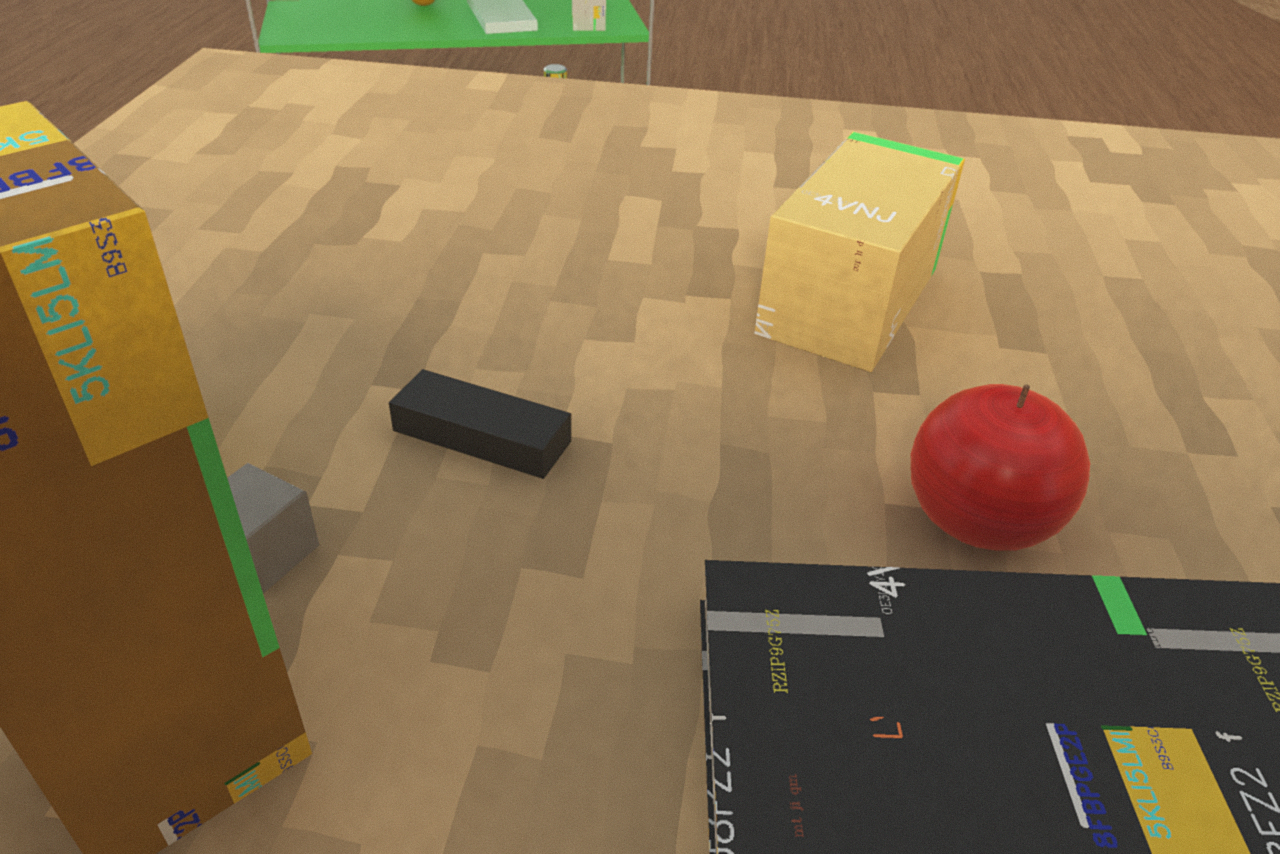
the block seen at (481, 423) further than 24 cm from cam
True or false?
True.
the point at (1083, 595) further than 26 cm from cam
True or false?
True.
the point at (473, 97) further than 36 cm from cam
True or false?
True.
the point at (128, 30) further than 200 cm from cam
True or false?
True.
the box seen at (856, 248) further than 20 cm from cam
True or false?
True.
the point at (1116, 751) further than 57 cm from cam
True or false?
False.
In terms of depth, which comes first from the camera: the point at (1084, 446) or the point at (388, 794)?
The point at (388, 794).
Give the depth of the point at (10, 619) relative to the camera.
About 23.5 cm.
